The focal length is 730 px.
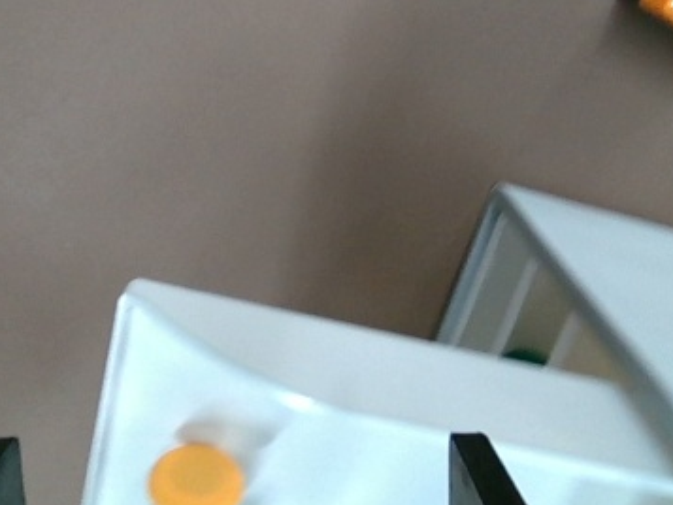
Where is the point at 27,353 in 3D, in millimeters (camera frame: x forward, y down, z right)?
(550, 77, -236)

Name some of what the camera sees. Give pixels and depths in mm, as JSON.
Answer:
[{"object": "button", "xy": [196, 479], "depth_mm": 285}]

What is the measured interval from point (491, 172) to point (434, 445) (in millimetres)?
268

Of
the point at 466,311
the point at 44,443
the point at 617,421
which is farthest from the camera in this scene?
the point at 44,443

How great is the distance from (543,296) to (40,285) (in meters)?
0.348

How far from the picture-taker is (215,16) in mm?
442

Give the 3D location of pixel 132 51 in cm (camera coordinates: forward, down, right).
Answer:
(45.0, -12.9, -13.1)

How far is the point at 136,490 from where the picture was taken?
305 millimetres

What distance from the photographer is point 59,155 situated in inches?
18.89

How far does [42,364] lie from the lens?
555 millimetres

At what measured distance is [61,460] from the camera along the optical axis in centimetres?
59.7

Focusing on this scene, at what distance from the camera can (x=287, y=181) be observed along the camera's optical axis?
495mm

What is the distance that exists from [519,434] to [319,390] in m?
0.070

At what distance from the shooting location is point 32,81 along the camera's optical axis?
0.457 meters

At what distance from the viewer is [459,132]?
0.483 meters

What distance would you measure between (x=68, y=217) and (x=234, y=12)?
18.7 cm

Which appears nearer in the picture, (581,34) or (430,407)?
(430,407)

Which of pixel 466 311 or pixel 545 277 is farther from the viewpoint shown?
pixel 466 311
